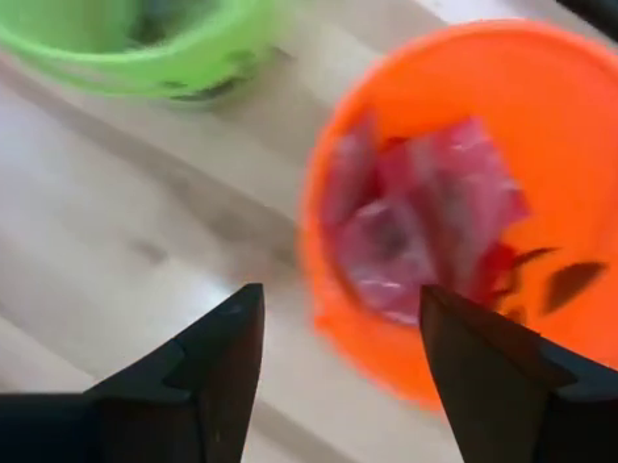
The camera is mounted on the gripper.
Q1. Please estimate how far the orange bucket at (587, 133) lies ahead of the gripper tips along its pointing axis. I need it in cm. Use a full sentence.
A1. The approach-axis offset between the TCP and the orange bucket at (587, 133) is 9.4 centimetres.

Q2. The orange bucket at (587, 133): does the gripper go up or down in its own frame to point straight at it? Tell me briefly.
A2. The gripper should go up.

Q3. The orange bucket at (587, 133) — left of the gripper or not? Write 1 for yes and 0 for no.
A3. 0

